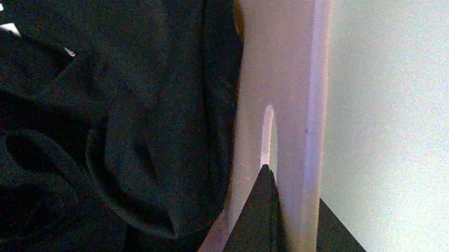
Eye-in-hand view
Input: Distance of the black printed garment at (106, 55) from the lens?
(A) 33 centimetres (B) 22 centimetres
Output: B
Input: In the photo, does the black printed garment at (106, 55) appear to the left of the hand?
(A) No (B) Yes
Output: B
